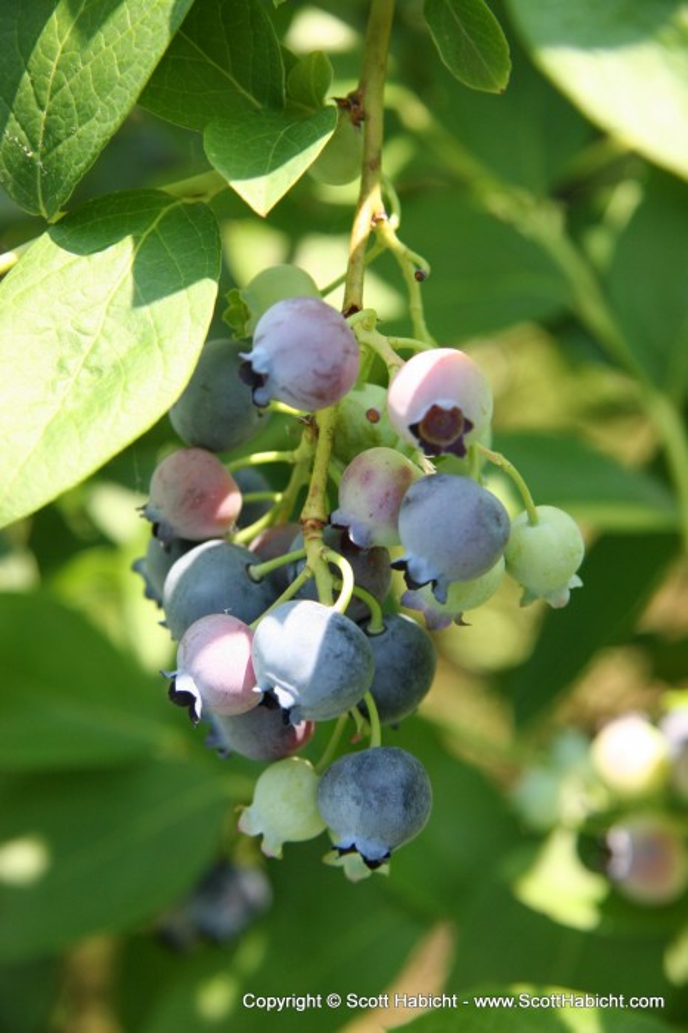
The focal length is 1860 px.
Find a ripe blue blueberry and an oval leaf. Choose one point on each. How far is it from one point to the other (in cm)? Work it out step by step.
Ripe blue blueberry: at (312, 660), depth ≈ 21.6 cm
Oval leaf: at (266, 151), depth ≈ 23.5 cm
Gap in the image plane ≈ 6.3 cm
Depth gap = 23.5 − 21.6 = 1.9 cm
Distance = √(gap in the image plane² + depth gap²) = √(6.3² + 1.9²) = 6.6 cm
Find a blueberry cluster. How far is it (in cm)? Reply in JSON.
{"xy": [329, 562], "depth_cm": 24.2}
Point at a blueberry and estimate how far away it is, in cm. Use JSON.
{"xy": [449, 531], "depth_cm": 21.6}
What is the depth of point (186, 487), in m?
0.246
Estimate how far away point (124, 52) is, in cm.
23.4
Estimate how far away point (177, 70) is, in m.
0.254
